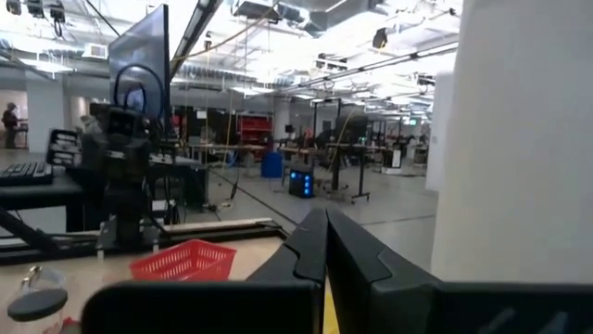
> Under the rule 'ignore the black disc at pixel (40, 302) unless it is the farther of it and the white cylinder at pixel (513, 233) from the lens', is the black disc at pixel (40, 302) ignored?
No.
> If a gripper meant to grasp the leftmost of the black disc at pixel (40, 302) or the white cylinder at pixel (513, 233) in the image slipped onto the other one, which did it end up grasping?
The white cylinder.
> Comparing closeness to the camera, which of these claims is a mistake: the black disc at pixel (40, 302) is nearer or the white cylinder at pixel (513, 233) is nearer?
The black disc is nearer.
